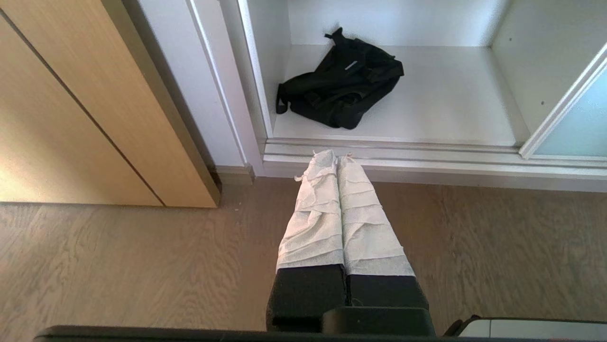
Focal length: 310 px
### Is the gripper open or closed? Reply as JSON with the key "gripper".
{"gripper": "closed"}

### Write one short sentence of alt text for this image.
A gripper with tape-wrapped fingers points toward a black fabric item in an open white cabinet.

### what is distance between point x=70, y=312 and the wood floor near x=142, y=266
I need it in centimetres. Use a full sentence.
A straight line from point x=70, y=312 to the wood floor near x=142, y=266 would be 18.9 centimeters long.

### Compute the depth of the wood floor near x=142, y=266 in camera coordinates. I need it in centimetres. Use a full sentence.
From the look of it, the wood floor near x=142, y=266 is 80.4 centimeters from the camera.

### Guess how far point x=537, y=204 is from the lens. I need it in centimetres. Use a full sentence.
Point x=537, y=204 is at a depth of 85.2 centimeters.

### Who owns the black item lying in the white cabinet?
Can't tell from the photo.

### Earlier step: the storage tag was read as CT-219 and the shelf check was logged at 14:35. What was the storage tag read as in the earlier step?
CT-219

